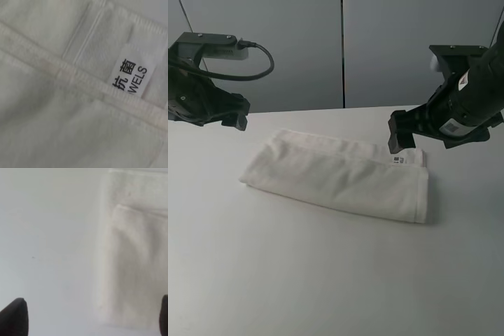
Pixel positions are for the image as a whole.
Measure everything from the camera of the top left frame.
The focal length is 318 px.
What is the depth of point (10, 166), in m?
0.259
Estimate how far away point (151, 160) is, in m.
0.240
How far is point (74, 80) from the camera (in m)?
0.257
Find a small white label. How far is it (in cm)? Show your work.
Pixel: (131, 76)
Edge pixels: (123, 91), (141, 52)
Apparent size = sqrt((141 - 123)^2 + (91 - 52)^2) = 43 px
Real size: about 3.3 cm
Depth = focal length * real size / apparent size = 318 * 3.3 / 43 = 24.4 cm
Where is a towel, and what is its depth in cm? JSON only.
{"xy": [28, 148], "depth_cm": 25.8}
